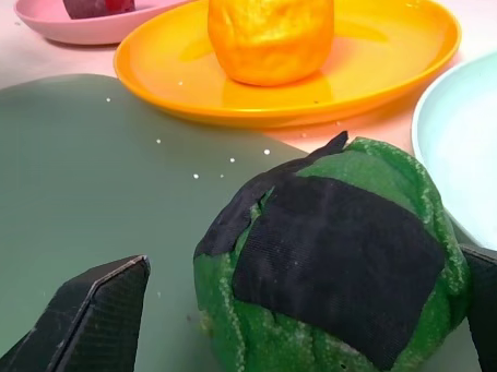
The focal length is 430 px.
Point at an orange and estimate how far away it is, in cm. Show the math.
Location: (269, 26)
Opposite edges: (209, 33), (333, 33)
Span in pixels = 333 - 209 = 124 px
True span ≈ 6.6 cm
Distance from the camera = focal length · true span / span in pixels = 430 · 6.6 / 124 = 22.9 cm
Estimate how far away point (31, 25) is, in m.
0.334
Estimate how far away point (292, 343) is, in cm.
7.8
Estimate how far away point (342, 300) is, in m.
0.076
